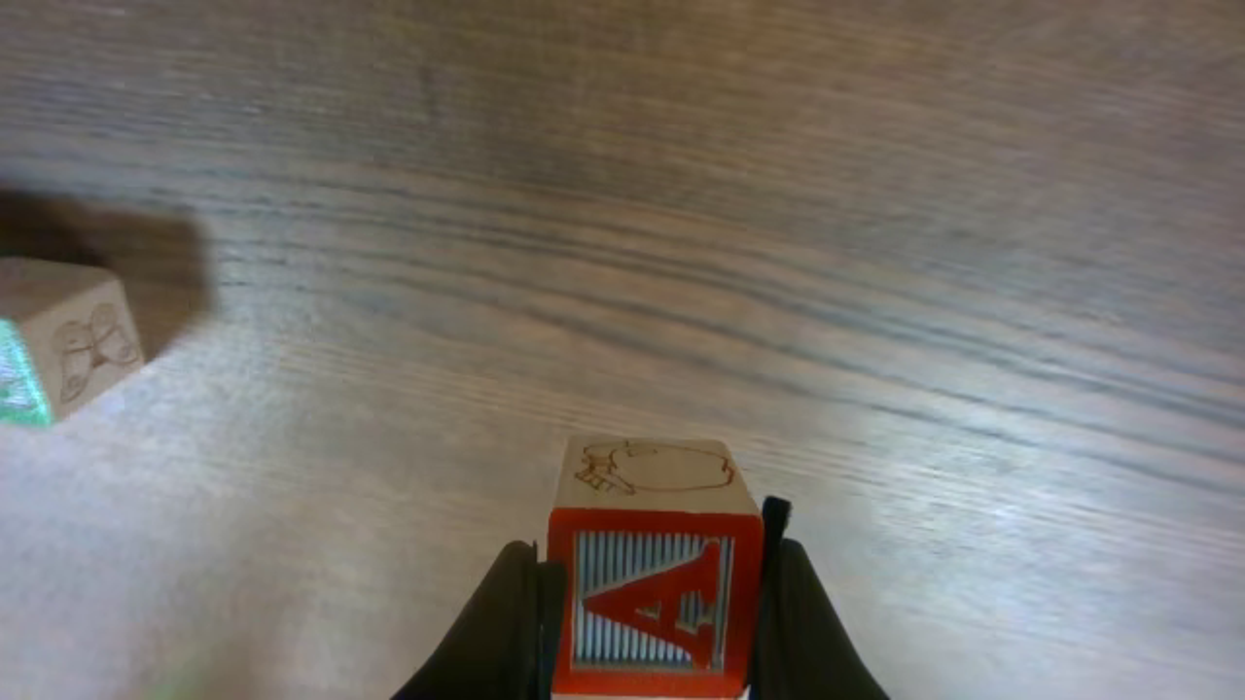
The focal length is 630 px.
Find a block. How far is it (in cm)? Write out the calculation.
Position in the image: (654, 522)
Edges: (565, 564), (759, 571)
Size in the image = sqrt((759 - 565)^2 + (571 - 564)^2) = 194 px
Real size: about 2.6 cm
Depth = focal length * real size / size in the image = 630 * 2.6 / 194 = 8.4 cm
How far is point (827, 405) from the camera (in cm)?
16.4
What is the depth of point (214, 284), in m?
0.16
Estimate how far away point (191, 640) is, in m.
0.24
